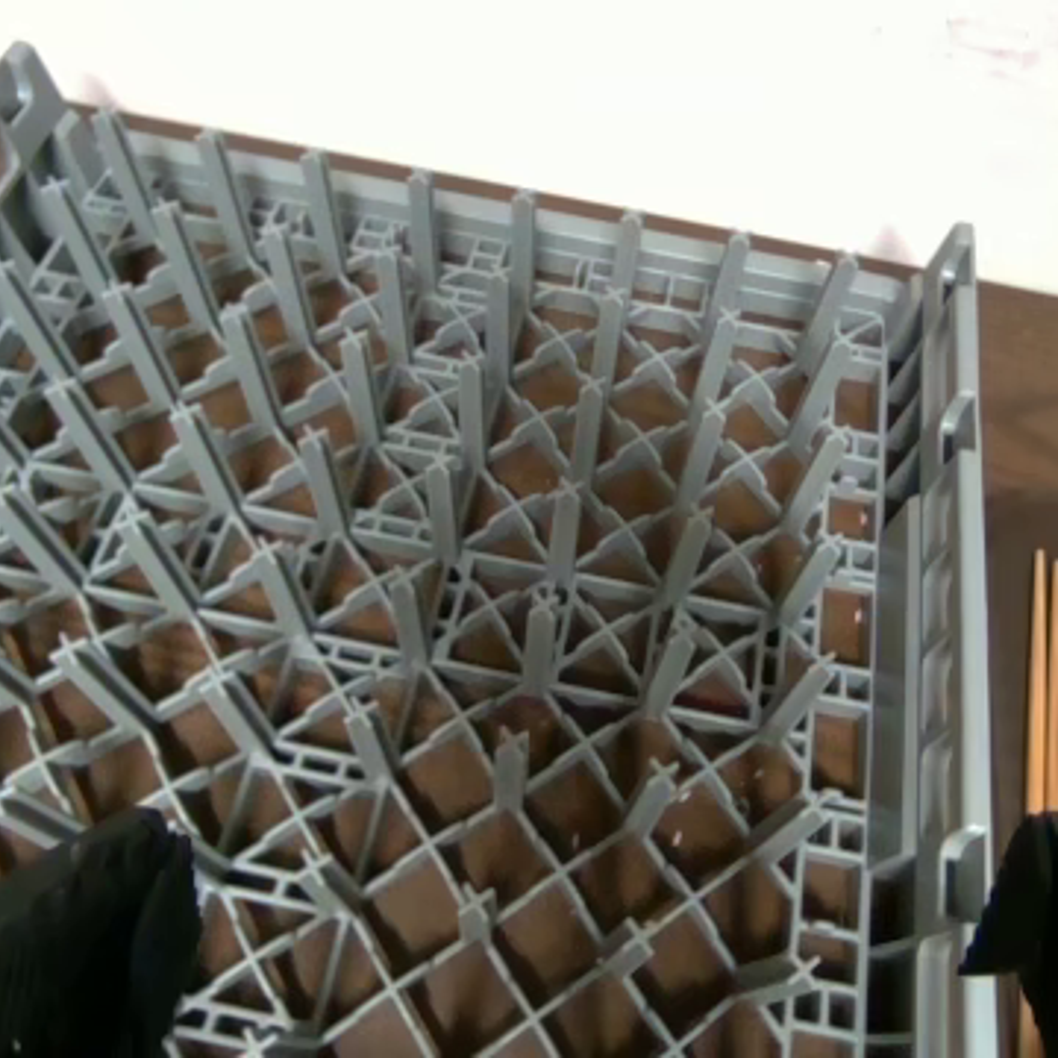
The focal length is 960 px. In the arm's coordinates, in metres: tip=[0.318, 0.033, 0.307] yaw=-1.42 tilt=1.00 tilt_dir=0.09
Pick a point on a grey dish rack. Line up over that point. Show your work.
Grey dish rack: at (345, 512)
Spot straight below the gripper: (502, 1038)
Error right in the image ≈ -0.085 m
Error up in the image ≈ 0.215 m
Image right, in the arm's axes = (cos(yaw), sin(yaw)) = (cos(-1.42), sin(-1.42)) = (0.150, -0.989)
Image up, in the arm's axes = (-sin(yaw), cos(yaw)) = (0.989, 0.150)
Move = error right × image right + error up × image up = -0.085 × (0.150, -0.989) + 0.215 × (0.989, 0.150) = (0.200, 0.116) m
New position = tip + move = (0.318, 0.033) + (0.200, 0.116) = (0.518, 0.149) m
Length of the move = √(0.200² + 0.116²) = 0.231 m
Lined up before the move (within 0.02 m)? 0.231 ≥ 0.02, so no
